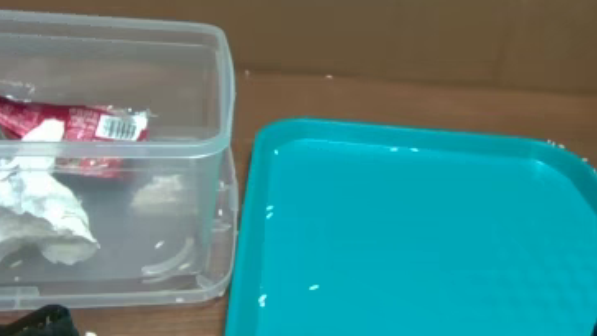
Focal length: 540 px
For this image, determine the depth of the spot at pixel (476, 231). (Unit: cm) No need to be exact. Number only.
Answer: 40
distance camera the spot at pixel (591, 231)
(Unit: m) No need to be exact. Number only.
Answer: 0.41
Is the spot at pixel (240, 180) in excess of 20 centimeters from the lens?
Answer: yes
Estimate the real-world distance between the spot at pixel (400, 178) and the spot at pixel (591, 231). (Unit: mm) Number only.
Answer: 157
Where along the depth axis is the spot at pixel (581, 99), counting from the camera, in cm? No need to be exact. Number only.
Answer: 64
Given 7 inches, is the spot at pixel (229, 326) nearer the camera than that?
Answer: no
